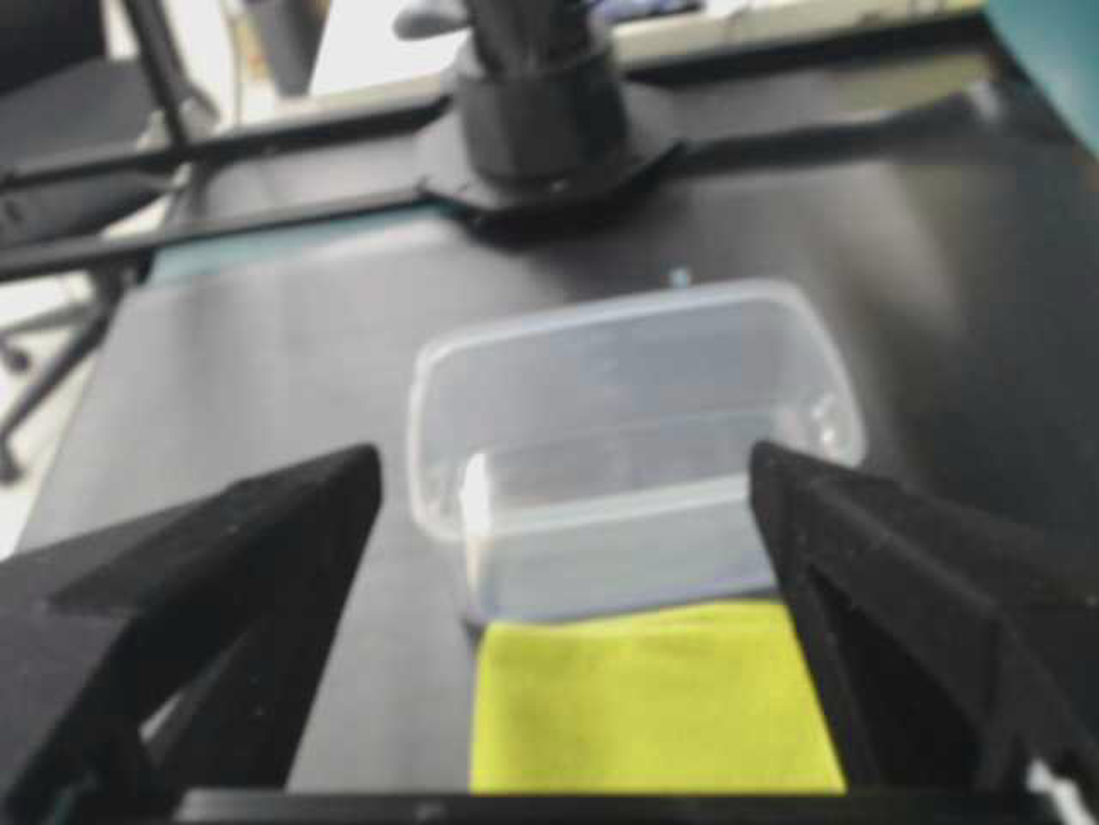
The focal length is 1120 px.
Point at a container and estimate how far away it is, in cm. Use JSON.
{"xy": [581, 437], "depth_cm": 51.8}
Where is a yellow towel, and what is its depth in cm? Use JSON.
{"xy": [684, 700], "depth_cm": 40.7}
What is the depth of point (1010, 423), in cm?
49.9
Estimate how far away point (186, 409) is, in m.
0.564
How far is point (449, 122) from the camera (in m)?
0.719
